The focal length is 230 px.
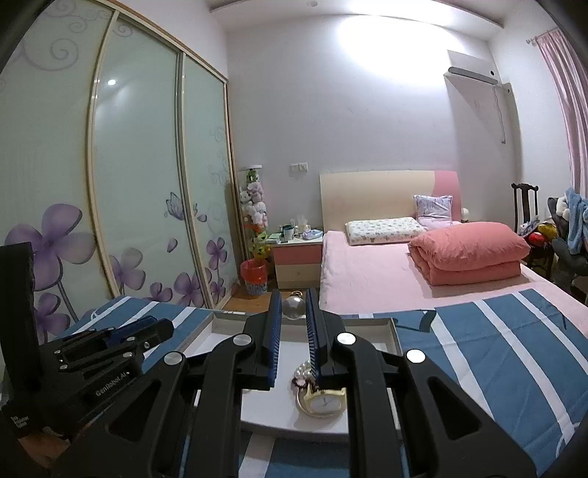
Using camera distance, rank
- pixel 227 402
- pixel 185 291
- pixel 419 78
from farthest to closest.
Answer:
1. pixel 419 78
2. pixel 185 291
3. pixel 227 402

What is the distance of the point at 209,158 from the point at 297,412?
1.985 metres

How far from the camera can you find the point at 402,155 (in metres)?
1.973

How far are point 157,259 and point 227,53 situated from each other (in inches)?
97.41

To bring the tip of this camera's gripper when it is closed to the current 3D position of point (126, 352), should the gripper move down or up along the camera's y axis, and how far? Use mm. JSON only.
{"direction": "down", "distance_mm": 35}

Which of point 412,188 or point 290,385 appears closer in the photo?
point 290,385

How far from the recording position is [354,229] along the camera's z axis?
1.860 meters

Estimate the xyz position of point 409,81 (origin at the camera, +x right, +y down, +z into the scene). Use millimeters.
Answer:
(1235, -1679, 1748)

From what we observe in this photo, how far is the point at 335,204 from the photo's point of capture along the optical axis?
213.6 cm

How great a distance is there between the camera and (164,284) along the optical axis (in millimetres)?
1240

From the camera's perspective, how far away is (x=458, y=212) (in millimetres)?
1871

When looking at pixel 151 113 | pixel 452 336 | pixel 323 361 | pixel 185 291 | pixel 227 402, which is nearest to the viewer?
pixel 227 402

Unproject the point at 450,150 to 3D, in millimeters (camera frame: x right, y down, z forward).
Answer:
(1654, -928, 1852)

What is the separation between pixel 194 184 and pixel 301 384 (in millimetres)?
1661

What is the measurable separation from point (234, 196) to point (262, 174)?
0.365 m

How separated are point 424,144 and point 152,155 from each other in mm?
2382

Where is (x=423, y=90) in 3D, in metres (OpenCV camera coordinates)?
(1.394, -1.588, 1.742)

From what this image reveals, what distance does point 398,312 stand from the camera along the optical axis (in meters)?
0.392

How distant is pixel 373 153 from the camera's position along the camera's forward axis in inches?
79.64

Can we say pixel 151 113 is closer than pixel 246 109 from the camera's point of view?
Yes

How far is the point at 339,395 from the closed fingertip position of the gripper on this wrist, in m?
0.159

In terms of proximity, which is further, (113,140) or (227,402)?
(113,140)

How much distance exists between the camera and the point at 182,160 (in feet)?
4.654

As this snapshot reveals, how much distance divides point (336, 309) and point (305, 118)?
6.107 feet

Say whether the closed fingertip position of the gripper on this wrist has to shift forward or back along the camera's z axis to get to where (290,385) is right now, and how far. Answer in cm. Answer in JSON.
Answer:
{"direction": "forward", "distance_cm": 13.2}

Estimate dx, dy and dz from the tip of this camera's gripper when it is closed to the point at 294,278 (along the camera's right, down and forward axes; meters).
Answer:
(0.006, 0.335, 1.954)

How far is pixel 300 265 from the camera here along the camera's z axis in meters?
2.038
